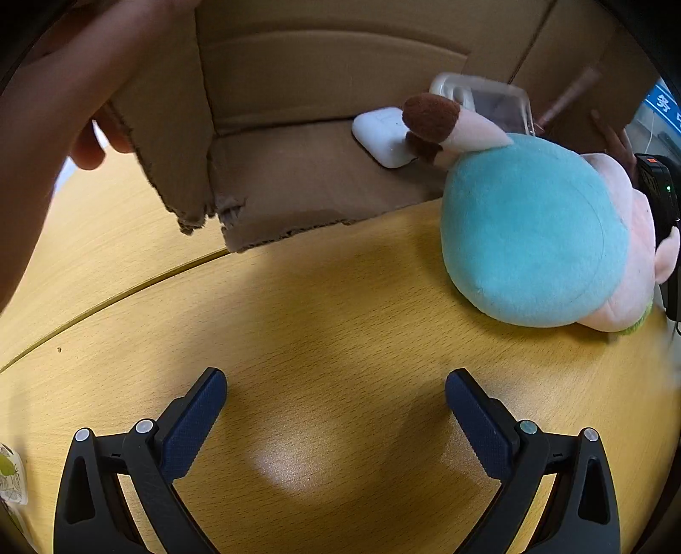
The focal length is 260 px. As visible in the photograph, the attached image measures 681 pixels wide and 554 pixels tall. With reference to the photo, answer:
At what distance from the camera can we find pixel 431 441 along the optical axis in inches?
3.73

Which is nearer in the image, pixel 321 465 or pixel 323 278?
pixel 321 465

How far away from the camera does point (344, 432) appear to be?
98mm

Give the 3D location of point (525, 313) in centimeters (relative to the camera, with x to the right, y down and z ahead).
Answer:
(9.4, 1.0, 10.5)

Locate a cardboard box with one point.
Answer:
(307, 85)

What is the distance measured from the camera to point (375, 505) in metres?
0.080

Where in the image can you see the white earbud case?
(383, 137)

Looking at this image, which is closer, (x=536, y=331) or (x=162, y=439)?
(x=162, y=439)

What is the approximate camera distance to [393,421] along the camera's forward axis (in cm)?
10.1

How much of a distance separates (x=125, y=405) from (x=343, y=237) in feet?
0.551

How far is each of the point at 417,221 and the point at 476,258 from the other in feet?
0.239

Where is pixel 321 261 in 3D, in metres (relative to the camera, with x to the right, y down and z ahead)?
(-0.009, -0.019, 0.153)

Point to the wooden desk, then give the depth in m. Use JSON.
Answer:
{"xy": [341, 324], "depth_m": 0.129}

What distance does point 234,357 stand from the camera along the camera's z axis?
0.118m

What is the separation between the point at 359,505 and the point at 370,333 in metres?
0.081

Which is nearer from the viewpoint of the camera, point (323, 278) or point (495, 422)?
point (495, 422)

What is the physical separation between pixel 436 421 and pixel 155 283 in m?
0.188

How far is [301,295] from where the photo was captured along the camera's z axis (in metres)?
0.140

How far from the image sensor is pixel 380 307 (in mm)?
135

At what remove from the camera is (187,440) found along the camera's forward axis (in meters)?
0.067

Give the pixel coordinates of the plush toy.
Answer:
(536, 230)
